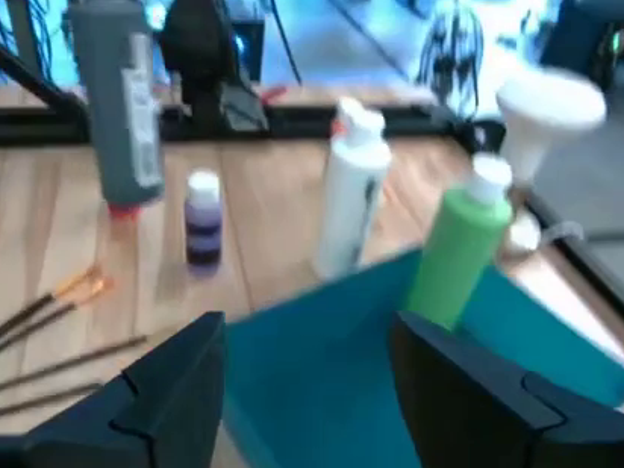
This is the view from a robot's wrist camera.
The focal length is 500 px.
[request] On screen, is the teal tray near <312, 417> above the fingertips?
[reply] No.
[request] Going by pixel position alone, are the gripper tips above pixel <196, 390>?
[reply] Yes.
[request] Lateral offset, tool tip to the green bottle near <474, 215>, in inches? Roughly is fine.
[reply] I'd say 5 in right.
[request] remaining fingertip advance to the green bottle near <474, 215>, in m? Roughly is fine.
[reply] Approximately 0.23 m.
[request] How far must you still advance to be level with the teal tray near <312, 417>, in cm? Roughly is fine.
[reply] Approx. 20 cm.
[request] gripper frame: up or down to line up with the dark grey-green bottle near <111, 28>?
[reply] Move up.
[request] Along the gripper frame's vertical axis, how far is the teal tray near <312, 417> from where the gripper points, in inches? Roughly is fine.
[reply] Move 7 in down.
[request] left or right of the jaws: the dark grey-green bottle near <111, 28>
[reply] I'm going with left.
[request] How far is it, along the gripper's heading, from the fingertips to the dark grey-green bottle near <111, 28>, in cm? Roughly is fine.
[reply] Roughly 23 cm.
